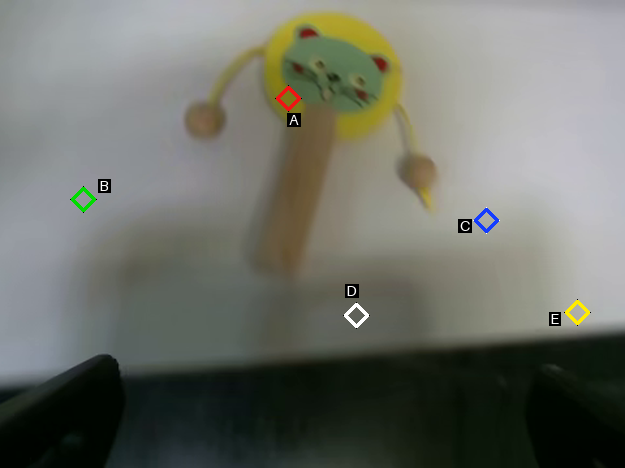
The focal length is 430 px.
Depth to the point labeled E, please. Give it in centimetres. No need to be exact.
15 centimetres
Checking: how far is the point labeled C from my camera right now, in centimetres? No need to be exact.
15 centimetres
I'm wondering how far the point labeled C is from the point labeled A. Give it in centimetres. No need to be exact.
8 centimetres
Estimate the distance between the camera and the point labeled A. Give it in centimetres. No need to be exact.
15 centimetres
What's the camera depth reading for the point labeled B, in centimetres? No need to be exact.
13 centimetres
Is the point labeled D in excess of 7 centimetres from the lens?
Yes
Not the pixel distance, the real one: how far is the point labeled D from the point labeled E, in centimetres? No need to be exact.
8 centimetres
